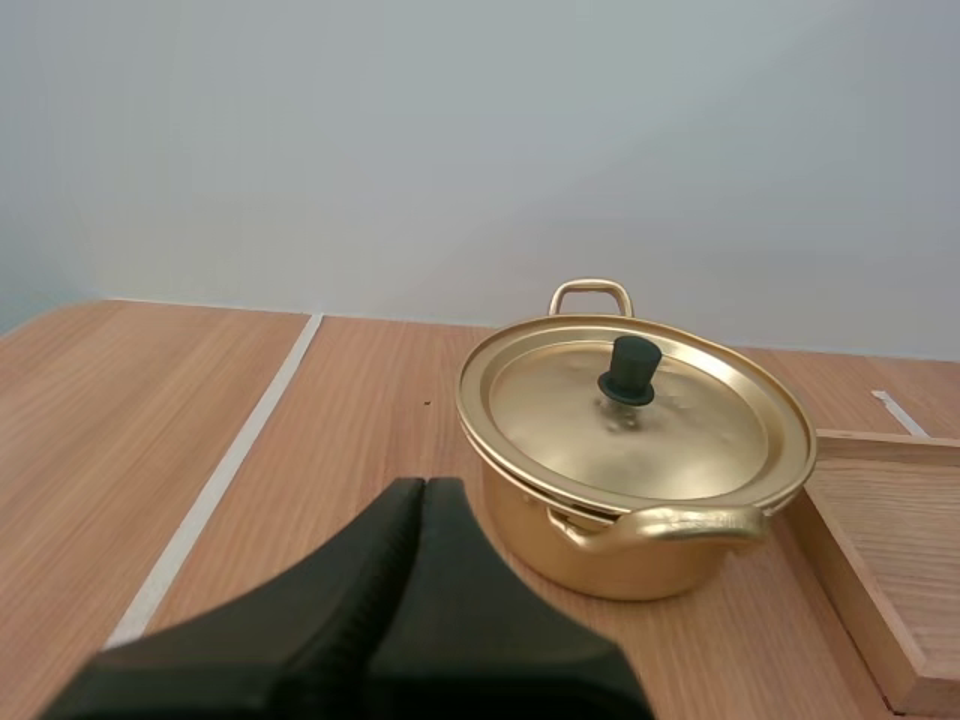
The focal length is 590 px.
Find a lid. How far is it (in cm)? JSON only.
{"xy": [621, 413], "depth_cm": 26.6}
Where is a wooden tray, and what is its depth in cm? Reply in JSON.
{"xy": [875, 521], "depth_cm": 31.1}
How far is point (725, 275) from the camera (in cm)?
46.3
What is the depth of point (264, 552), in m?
0.28
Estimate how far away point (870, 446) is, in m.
0.35
